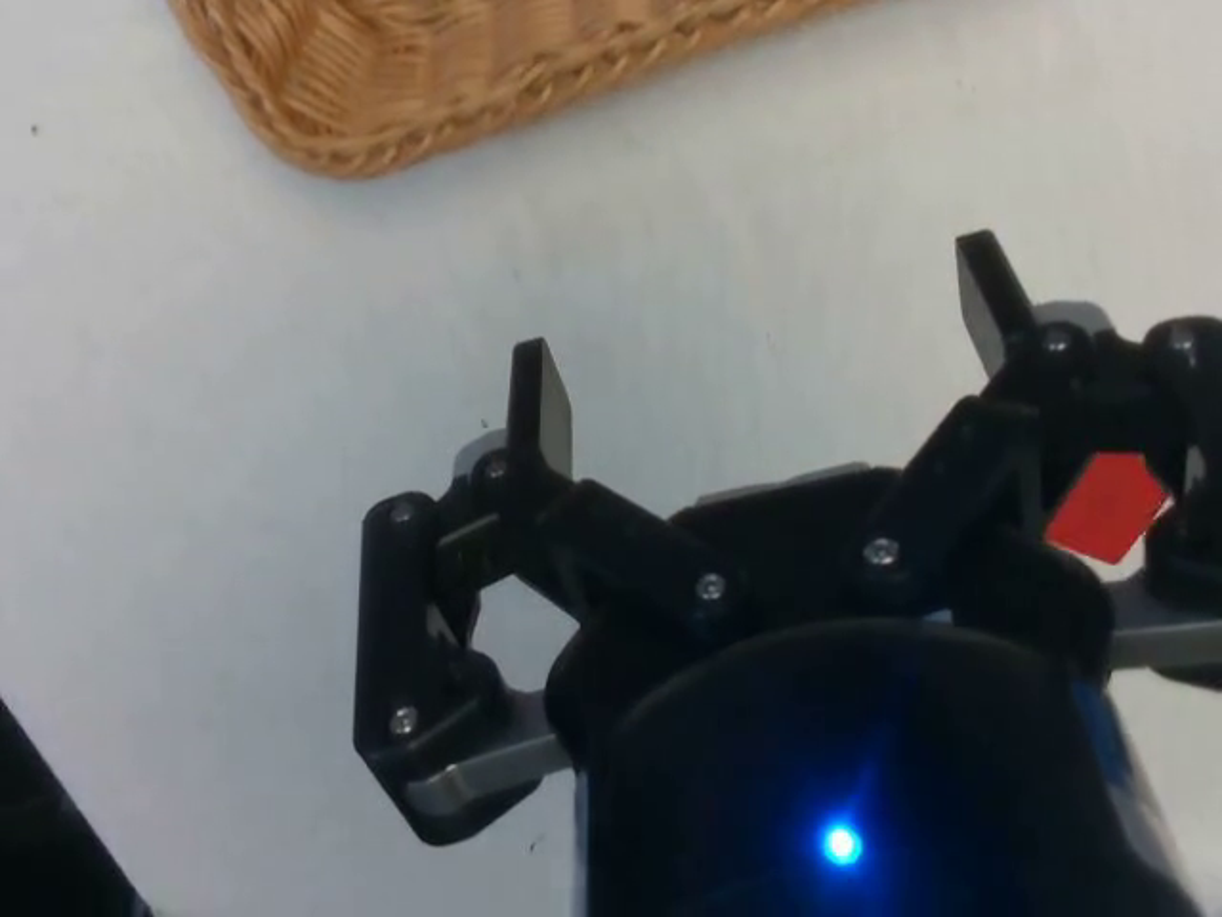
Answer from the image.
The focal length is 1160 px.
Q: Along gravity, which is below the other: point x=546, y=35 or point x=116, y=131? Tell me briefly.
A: Of point x=546, y=35 and point x=116, y=131, point x=116, y=131 is lower.
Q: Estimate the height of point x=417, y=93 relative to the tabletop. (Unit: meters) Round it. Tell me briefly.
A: Relative to the tabletop, the height of point x=417, y=93 is 0.04 metres.
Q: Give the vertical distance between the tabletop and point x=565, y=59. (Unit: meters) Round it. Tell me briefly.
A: Measured up from the tabletop, point x=565, y=59 is at 0.06 metres.
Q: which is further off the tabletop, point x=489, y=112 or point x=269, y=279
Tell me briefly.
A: Of point x=489, y=112 and point x=269, y=279, point x=489, y=112 is higher.
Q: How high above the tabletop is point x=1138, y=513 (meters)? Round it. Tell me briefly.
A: Relative to the tabletop, the height of point x=1138, y=513 is 0.05 metres.
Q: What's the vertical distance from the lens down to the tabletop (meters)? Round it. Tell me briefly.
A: The camera is 0.44 metres above the tabletop.
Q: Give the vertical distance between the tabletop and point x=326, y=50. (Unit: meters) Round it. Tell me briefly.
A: Point x=326, y=50 is 0.03 metres above the tabletop.
